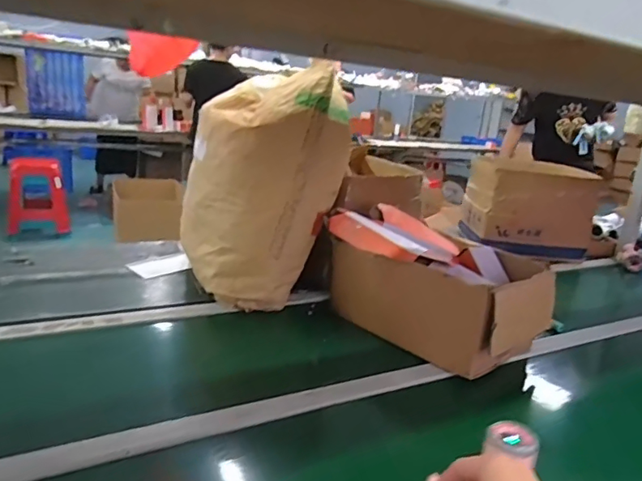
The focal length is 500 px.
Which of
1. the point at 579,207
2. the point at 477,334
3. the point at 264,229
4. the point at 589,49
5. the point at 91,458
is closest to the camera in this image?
the point at 91,458

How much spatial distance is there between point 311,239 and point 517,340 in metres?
0.435

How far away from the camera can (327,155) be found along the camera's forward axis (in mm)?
969

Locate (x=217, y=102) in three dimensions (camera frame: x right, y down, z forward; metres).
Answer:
(-0.201, -0.270, 1.003)

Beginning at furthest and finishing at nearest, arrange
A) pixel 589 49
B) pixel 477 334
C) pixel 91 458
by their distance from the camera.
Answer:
pixel 589 49 > pixel 477 334 > pixel 91 458

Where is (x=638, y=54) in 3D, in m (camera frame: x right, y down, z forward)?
(0.975, -0.572, 1.489)

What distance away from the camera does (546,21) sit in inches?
65.18

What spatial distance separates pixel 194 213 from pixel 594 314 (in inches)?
50.34

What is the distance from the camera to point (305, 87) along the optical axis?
37.52 inches

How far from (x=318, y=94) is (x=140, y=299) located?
530 mm

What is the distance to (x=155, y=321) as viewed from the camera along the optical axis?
0.914 metres

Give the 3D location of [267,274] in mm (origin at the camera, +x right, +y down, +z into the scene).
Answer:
(-98, 63, 933)

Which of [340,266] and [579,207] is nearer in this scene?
[340,266]

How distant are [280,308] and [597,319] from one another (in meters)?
1.121

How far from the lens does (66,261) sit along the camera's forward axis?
1156mm

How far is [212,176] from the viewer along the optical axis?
3.125ft

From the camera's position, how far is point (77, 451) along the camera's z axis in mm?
622

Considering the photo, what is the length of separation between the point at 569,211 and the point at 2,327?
139.5cm

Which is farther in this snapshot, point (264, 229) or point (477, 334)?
point (264, 229)

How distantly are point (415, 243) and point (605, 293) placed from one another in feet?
3.040

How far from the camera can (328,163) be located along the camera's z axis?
98.3cm

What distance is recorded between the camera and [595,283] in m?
1.542

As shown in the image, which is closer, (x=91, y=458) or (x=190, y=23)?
(x=91, y=458)
